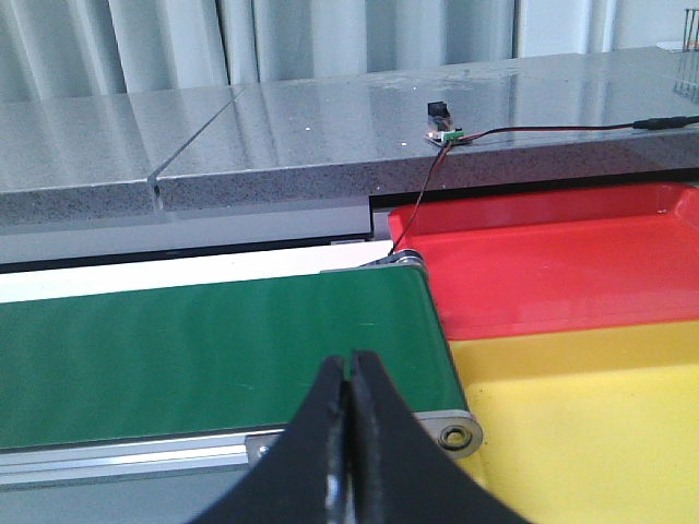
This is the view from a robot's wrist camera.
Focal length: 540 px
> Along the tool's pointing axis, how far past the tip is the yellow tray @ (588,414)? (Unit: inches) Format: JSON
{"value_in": 7.3}
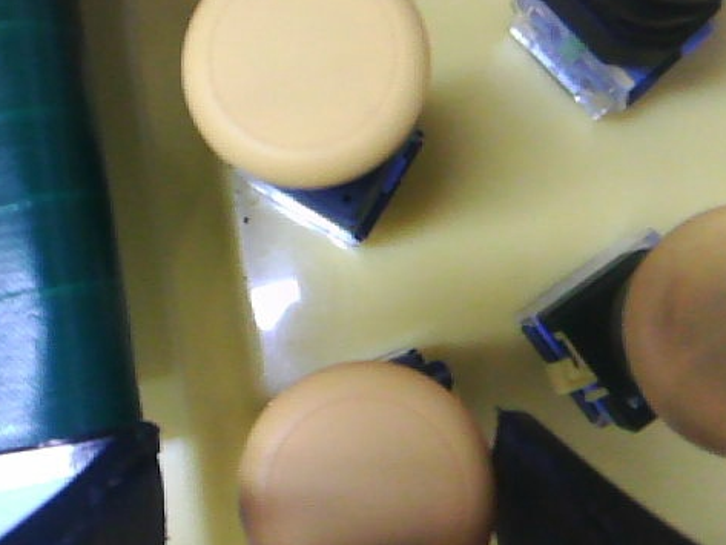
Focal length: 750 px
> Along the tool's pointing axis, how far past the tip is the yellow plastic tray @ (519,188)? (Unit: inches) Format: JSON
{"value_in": 3.5}
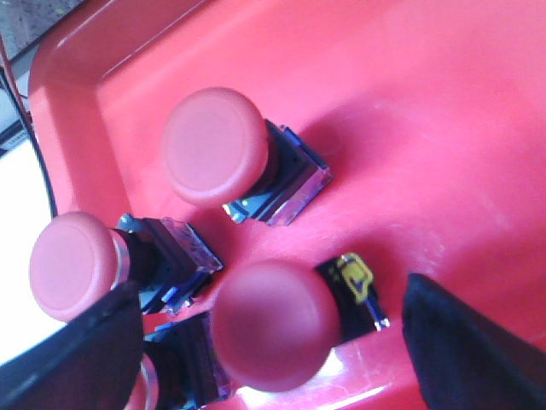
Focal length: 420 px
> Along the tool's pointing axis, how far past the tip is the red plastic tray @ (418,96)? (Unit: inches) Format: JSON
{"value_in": 3.6}
